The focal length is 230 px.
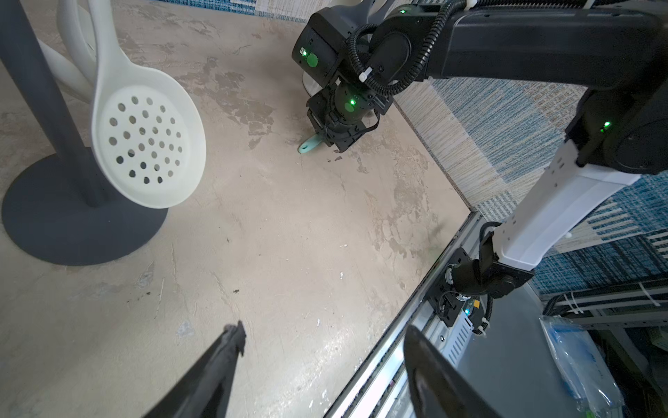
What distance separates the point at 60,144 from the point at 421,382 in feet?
0.92

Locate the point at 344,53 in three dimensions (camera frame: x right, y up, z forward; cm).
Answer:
(2.7, 17.2, 28.7)

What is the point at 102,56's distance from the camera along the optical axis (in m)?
0.14

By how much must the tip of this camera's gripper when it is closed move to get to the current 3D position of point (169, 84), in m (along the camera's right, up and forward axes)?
(-0.127, 0.142, 0.098)

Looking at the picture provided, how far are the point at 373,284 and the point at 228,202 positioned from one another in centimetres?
27.0

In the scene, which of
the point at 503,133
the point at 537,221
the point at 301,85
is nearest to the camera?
the point at 537,221

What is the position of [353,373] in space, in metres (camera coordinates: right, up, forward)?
(0.043, -0.224, 0.326)

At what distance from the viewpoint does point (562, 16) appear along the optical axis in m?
0.20

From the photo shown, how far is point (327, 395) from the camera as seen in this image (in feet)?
0.98

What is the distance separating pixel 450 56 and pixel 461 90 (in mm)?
497

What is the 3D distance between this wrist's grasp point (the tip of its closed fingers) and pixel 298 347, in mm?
249

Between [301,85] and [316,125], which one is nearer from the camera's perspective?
[316,125]

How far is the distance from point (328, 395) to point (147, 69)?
0.38m

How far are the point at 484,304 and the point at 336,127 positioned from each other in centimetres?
49.2

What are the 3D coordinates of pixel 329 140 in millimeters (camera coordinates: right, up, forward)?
(11, 104, 418)

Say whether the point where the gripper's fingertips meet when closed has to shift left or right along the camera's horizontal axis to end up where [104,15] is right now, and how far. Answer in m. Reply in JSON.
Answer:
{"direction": "left", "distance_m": 0.124}

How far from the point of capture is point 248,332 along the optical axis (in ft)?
0.94

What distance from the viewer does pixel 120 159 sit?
168mm

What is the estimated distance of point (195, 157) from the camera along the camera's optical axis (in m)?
0.23

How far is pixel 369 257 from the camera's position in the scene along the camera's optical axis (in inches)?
16.81

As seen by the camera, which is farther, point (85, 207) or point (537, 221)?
point (537, 221)

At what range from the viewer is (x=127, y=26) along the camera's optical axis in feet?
1.26

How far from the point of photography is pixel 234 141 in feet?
1.28

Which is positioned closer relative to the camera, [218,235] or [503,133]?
[218,235]

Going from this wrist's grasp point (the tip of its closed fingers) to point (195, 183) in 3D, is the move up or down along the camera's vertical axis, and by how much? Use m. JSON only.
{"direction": "up", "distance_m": 0.069}

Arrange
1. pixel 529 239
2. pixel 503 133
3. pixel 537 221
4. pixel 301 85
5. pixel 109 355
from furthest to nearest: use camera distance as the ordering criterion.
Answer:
pixel 503 133 → pixel 301 85 → pixel 529 239 → pixel 537 221 → pixel 109 355

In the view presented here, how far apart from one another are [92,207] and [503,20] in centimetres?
45.7
